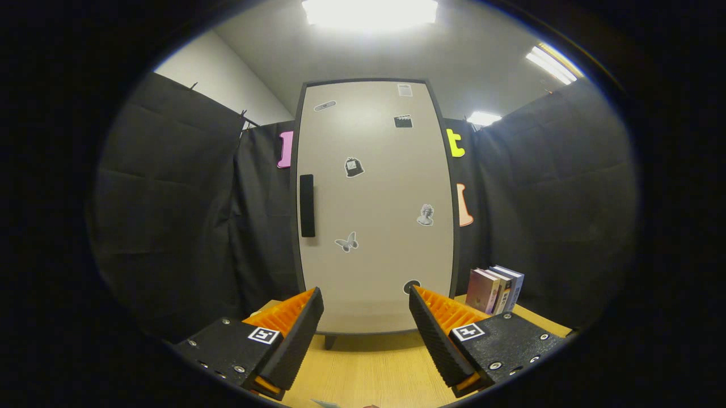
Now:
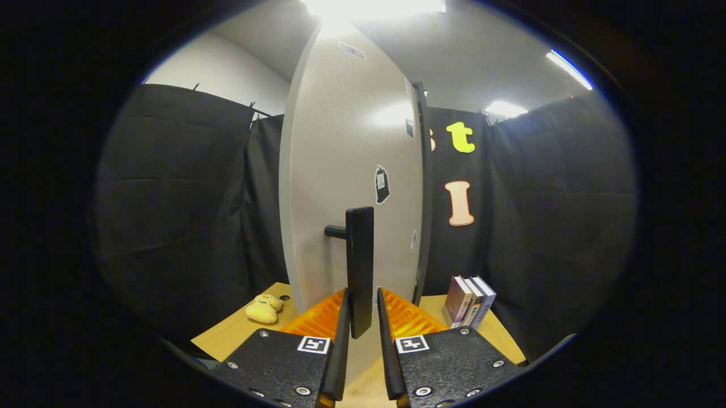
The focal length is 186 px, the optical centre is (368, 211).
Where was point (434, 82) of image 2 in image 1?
hidden
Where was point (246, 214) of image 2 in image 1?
[237, 225]
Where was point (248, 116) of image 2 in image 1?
[238, 124]
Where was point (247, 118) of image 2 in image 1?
[237, 126]
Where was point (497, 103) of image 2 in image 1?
[476, 114]
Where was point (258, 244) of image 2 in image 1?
[250, 257]
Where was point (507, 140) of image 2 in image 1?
[494, 141]
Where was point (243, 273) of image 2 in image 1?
[233, 291]
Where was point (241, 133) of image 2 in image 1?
[232, 140]
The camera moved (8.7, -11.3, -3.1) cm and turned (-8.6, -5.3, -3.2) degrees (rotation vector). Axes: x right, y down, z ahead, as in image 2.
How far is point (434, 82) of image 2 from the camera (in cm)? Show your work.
In image 1: hidden, so can't triangulate
Estimated depth ≈ 174.9 cm
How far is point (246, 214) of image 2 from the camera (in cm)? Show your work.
In image 1: (237, 225)
Lens distortion: too large to triangulate
Estimated depth ≈ 105.1 cm
